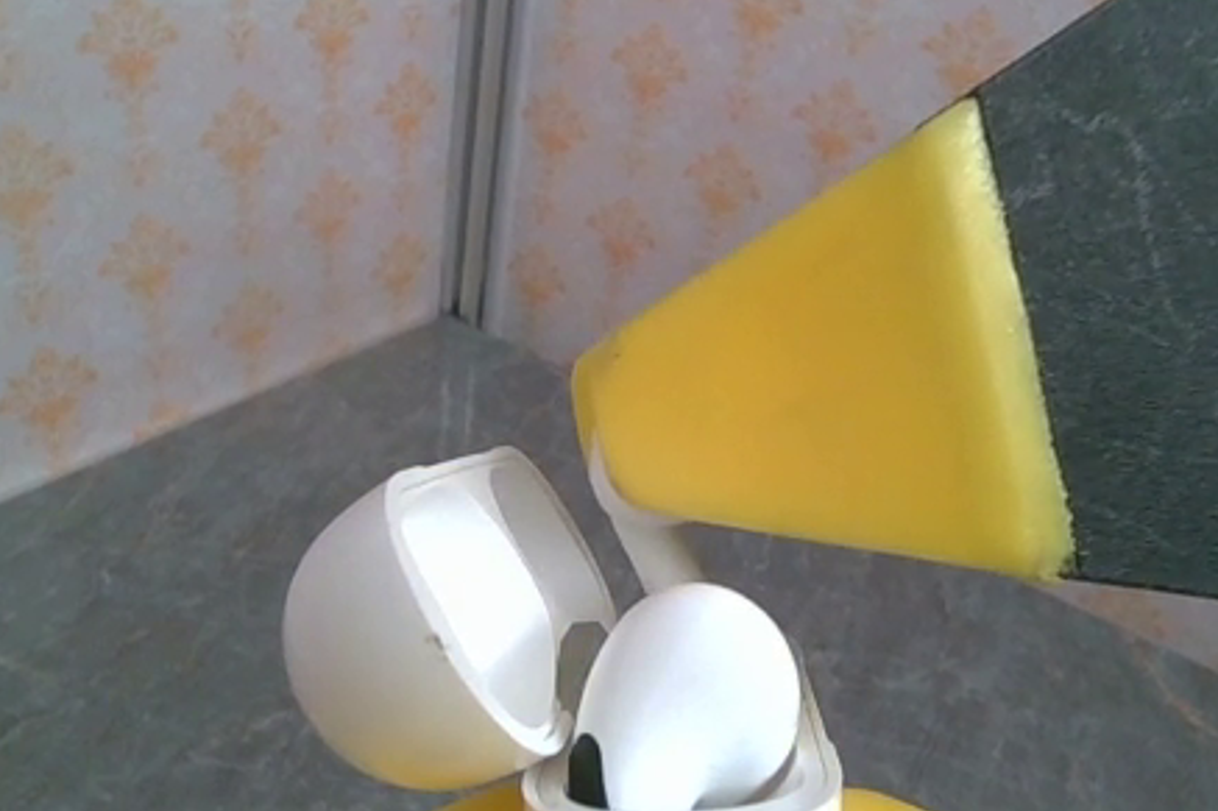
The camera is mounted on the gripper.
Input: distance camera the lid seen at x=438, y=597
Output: ~67 millimetres
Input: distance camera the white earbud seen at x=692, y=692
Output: ~71 millimetres
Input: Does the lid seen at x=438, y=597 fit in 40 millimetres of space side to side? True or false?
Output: true
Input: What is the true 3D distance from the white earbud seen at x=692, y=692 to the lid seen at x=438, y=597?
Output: ~17 millimetres
